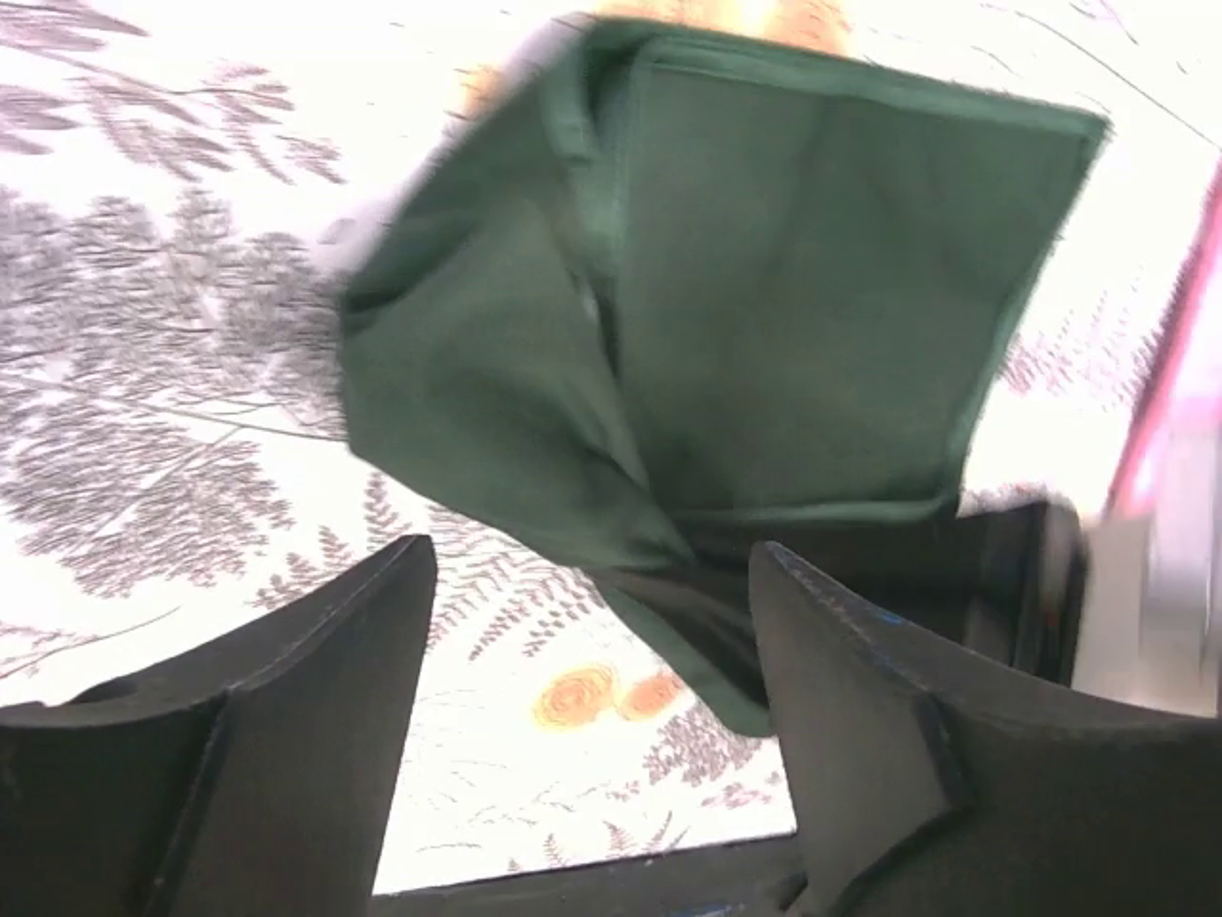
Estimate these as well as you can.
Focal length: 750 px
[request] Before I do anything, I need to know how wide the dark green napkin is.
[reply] 14.6 cm
